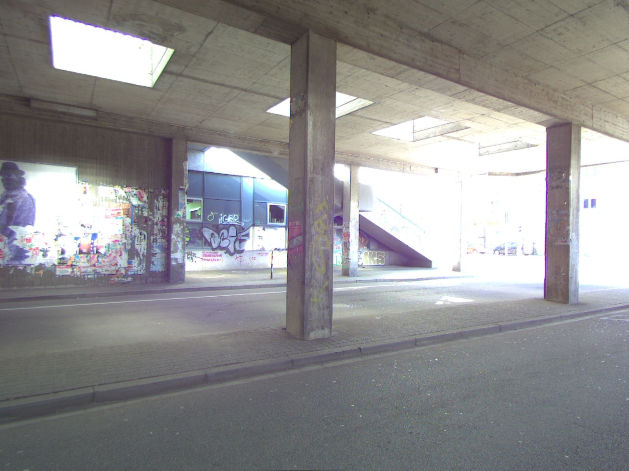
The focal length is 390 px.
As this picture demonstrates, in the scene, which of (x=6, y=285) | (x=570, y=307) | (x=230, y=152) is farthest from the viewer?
(x=230, y=152)

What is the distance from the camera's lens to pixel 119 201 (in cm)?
1147

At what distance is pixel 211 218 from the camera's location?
54.2 feet

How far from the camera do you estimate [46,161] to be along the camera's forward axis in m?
10.5

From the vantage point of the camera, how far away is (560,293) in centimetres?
911

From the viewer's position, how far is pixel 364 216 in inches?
744

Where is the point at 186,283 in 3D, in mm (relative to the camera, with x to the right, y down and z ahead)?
(-3818, 1393, 11460)

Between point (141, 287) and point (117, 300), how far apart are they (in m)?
1.99

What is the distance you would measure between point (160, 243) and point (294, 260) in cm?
824

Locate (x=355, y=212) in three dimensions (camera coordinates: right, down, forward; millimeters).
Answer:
(1982, -1055, 18978)

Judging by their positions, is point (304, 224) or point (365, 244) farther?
point (365, 244)

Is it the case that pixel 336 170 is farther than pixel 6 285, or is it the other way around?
pixel 336 170

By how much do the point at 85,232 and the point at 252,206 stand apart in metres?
7.76

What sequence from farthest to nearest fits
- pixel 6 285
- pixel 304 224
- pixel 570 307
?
pixel 6 285 → pixel 570 307 → pixel 304 224

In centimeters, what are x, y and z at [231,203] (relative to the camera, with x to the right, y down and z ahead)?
(-367, -134, 1701)

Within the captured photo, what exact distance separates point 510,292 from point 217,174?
12.0m

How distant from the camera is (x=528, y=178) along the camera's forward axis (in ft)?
162

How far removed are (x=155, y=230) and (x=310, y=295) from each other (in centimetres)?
849

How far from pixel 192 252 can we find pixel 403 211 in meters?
12.4

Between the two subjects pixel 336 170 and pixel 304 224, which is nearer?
pixel 304 224

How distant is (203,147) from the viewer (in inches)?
632

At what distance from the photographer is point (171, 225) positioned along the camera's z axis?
39.8 ft

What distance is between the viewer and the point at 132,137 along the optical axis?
460 inches
